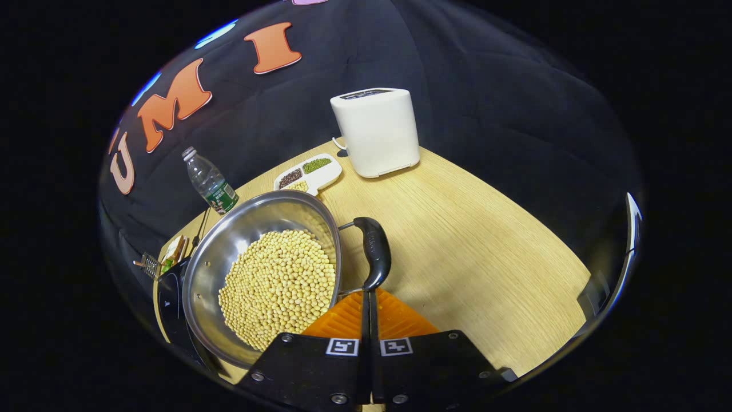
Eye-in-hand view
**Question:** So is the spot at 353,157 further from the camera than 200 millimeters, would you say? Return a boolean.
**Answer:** True

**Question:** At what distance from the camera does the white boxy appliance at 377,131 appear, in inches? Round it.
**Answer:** About 9 inches

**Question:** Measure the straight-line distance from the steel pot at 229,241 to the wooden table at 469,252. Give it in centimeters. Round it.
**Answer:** About 35 centimeters

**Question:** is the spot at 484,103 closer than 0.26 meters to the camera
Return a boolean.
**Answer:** False

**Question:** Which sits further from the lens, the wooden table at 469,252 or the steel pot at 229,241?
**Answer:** The steel pot

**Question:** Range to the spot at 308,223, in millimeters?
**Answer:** About 242 millimeters

